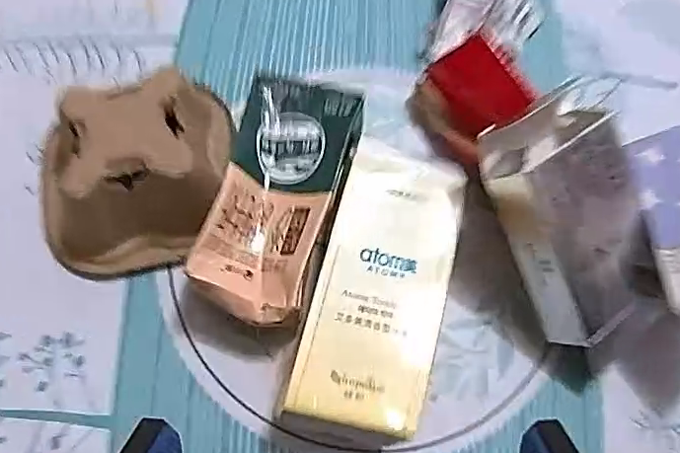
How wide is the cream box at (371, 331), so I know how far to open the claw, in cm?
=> 5.0
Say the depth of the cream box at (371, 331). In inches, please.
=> 9.1
